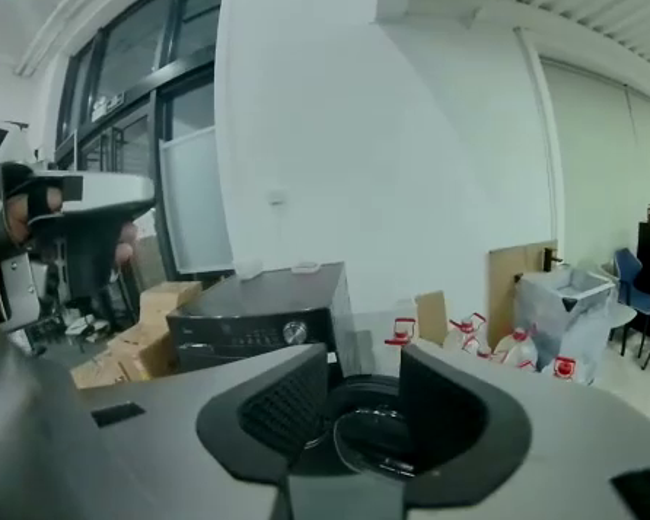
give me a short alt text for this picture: wide-angle view past a black gripper toward a dark appliance, cardboard boxes and red-capped jugs by a white wall.
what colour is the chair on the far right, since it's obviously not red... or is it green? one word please blue
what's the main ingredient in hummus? chickpeas
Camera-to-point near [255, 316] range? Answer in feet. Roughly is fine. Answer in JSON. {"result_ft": 2}
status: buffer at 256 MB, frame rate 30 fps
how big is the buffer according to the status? the buffer is at 256 MB.
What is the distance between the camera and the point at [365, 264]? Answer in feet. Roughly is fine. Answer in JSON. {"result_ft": 4}
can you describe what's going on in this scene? a gripper with black jaws is in the foreground of a bright room with white walls, and part of a hand is holding a device on the left. behind it there's a dark boxy appliance with a knob, some cardboard boxes, and several clear jugs with red caps. tall dark-framed windows or doors are on the left, and a blue chair is over on the right.
